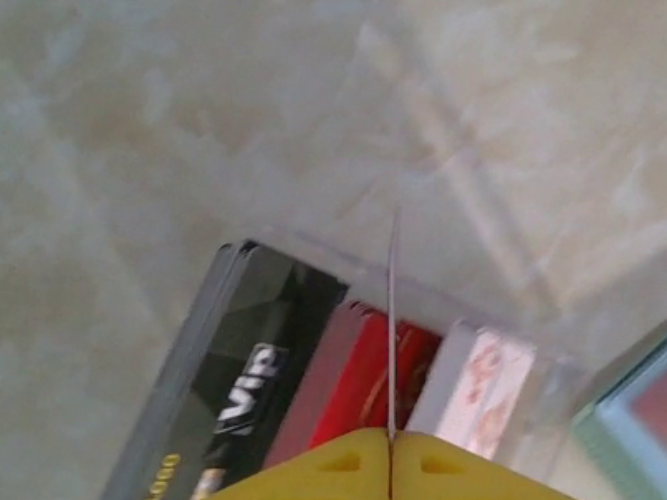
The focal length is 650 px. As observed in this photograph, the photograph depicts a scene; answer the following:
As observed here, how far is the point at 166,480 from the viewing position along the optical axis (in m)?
0.194

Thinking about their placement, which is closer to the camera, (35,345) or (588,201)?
(588,201)

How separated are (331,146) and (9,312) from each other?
0.161 metres

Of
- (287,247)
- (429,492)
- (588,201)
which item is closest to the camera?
(429,492)

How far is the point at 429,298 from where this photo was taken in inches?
10.02

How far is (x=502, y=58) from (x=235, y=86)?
115 millimetres

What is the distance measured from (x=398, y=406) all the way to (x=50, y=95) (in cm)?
21.8

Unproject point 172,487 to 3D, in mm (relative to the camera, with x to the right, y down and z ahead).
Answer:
(-47, 70, 198)

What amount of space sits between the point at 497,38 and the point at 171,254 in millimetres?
164

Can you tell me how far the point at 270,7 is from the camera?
28.8 cm

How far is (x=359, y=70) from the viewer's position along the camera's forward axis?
0.274 meters

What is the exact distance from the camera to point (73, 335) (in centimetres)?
29.0

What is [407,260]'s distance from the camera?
25.9 cm

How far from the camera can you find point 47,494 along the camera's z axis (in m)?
0.283

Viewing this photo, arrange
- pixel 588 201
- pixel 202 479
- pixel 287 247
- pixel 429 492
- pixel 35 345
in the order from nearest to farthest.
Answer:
pixel 429 492
pixel 202 479
pixel 588 201
pixel 287 247
pixel 35 345

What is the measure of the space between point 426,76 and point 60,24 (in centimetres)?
17.7

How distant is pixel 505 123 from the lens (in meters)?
0.257

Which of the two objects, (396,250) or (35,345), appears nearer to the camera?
(396,250)

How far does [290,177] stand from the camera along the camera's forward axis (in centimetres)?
27.5

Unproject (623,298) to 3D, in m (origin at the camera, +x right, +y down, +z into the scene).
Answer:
(0.109, 0.018, 0.238)

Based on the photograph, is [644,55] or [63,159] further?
[63,159]

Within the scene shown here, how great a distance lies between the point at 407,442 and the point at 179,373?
0.116 m

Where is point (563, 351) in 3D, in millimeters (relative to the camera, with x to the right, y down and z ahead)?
(87, 38, 240)
